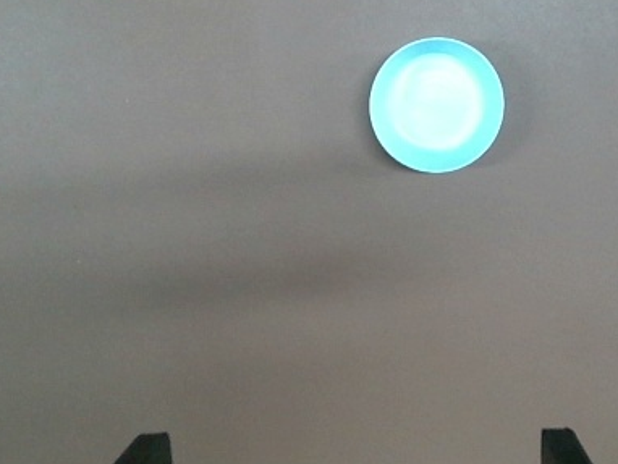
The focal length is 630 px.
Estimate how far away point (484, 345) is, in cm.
65.0
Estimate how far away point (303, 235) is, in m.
0.629
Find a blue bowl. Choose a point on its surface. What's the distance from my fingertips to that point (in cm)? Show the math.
Where the fingertips would meet: at (357, 440), depth ≈ 16.4 cm
Blue bowl: at (435, 105), depth ≈ 59.5 cm
Ahead = object depth - fingertip depth = 59.5 - 16.4 = 43.1 cm
Right of the fingertips ≈ 4.6 cm
Down from the fingertips ≈ -16.1 cm
Total distance = sqrt(ahead^2 + right^2 + down^2) = sqrt(43.1^2 + 4.6^2 + (-16.1)^2) = 46.2 cm
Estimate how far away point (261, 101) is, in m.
0.601
